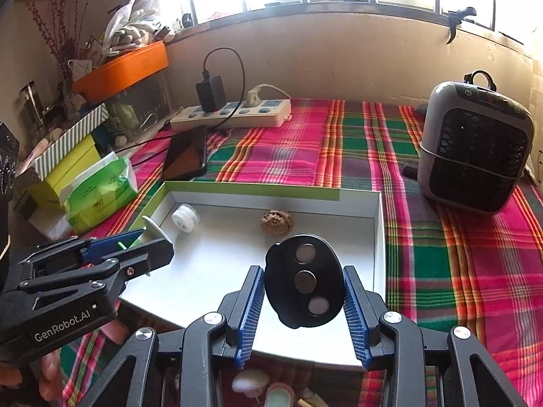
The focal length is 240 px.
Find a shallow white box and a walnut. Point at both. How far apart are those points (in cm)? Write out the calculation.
Shallow white box: at (214, 257), depth ≈ 21.2 cm
Walnut: at (276, 222), depth ≈ 20.6 cm
Offset across the image ≈ 6.9 cm
Depth offset = 21.2 - 20.6 = 0.6 cm
Total distance = sqrt(offset across the image^2 + depth offset^2) = sqrt(6.9^2 + 0.6^2) = 6.9 cm
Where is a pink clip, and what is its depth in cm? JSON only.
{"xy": [282, 394], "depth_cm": 11.3}
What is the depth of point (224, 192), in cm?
24.1
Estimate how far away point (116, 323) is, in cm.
14.7
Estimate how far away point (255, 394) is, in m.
0.116
